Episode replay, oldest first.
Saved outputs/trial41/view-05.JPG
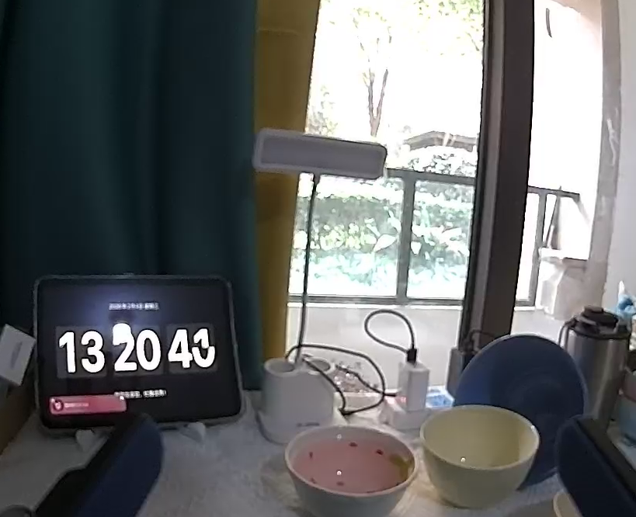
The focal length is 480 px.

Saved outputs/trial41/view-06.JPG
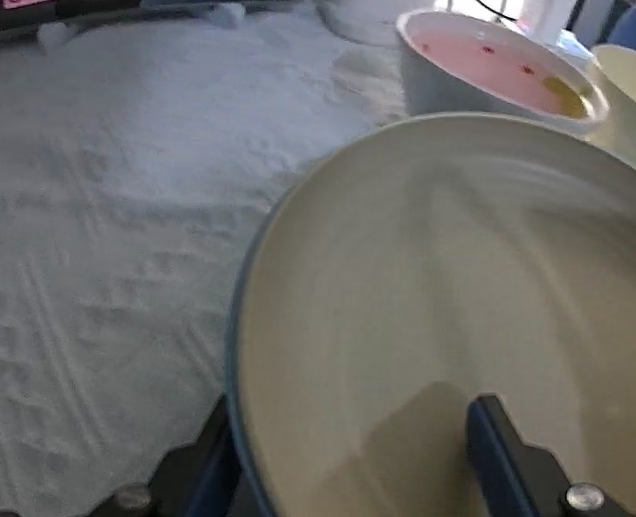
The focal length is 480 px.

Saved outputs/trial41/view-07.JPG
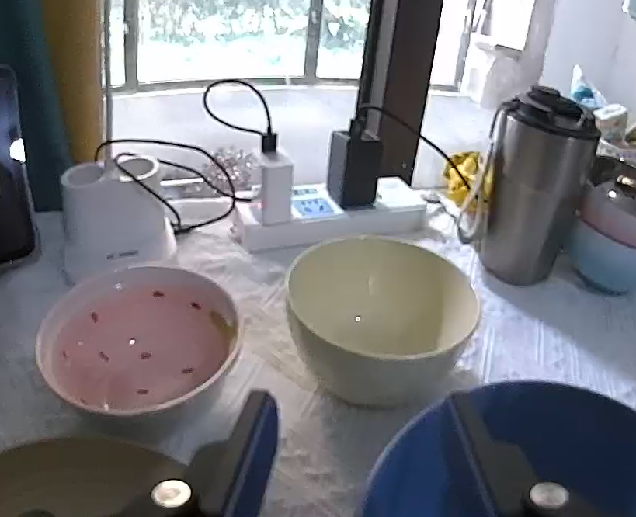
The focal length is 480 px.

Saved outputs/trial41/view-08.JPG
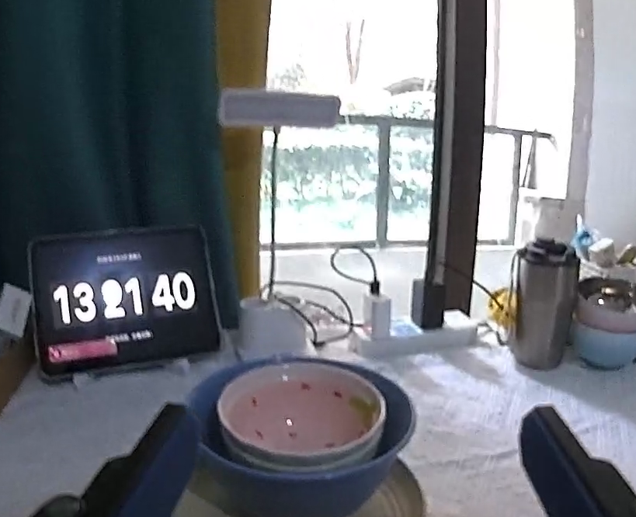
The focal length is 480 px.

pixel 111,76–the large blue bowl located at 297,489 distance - 547 mm.
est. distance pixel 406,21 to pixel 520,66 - 632 mm.
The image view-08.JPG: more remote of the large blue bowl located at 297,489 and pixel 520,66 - Pixel 520,66.
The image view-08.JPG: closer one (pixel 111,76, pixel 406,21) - Pixel 111,76.
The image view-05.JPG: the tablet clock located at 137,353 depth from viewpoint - 517 mm.
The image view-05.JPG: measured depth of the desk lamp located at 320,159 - 521 mm.
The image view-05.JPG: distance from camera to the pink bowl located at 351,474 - 435 mm.
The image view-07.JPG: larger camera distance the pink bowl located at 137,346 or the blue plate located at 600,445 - The pink bowl.
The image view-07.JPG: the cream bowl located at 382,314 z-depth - 331 mm.
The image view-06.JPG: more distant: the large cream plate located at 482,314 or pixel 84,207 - Pixel 84,207.
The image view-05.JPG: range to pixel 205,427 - 531 mm.
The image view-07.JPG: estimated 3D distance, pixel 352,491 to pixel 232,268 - 218 mm.
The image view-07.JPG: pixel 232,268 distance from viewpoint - 395 mm.
